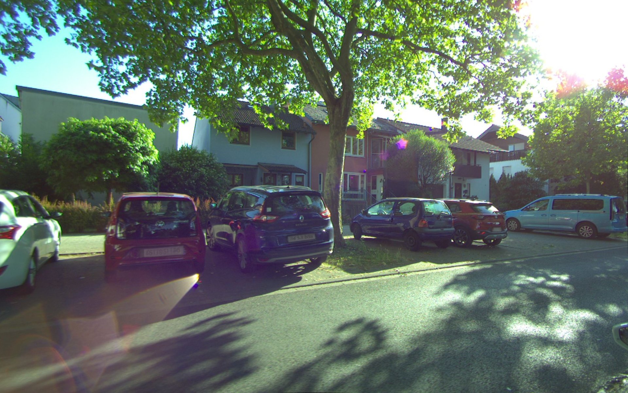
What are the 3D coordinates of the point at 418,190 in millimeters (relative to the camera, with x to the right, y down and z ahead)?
(7214, -559, 22852)

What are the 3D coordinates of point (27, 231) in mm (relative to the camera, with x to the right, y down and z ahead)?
(-4374, 480, 4883)

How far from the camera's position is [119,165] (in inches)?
551

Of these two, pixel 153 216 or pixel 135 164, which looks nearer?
pixel 153 216

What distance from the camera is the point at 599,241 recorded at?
1215 cm

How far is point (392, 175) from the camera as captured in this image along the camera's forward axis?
2352 cm

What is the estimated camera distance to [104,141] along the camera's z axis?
42.8 ft

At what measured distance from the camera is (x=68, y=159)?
12.5m

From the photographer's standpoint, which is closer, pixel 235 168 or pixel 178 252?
pixel 178 252

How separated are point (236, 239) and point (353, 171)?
62.9ft

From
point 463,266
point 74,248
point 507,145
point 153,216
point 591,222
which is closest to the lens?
point 153,216

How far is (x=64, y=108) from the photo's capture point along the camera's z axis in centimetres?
1638

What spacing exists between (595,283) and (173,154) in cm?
1717

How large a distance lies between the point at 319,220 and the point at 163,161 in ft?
44.7

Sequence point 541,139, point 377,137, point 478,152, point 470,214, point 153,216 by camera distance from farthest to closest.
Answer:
point 478,152 > point 377,137 > point 541,139 > point 470,214 > point 153,216

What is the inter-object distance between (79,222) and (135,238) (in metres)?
7.90

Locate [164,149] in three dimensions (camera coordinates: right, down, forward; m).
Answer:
(-8.98, -2.79, 19.06)

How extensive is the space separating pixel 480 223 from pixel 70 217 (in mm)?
13456

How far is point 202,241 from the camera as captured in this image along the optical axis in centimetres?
583

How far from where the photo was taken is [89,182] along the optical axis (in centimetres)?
1324

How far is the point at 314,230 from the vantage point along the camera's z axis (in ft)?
20.0

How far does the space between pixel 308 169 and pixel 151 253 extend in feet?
59.5
